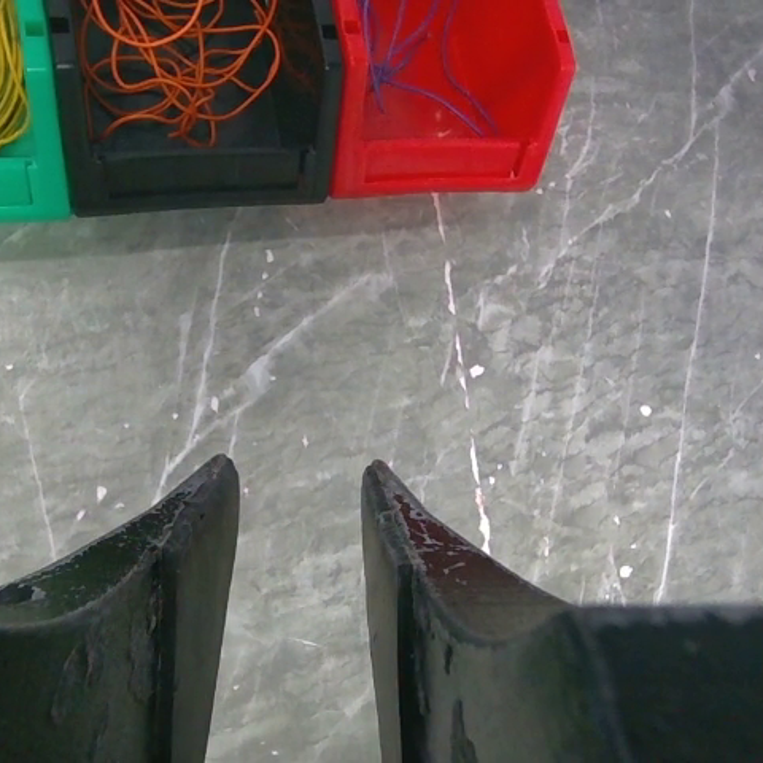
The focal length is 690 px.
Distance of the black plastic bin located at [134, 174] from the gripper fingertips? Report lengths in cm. 20.5 cm
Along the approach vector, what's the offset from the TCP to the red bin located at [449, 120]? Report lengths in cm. 29.2 cm
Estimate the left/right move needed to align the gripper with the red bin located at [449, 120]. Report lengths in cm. right 7.4 cm
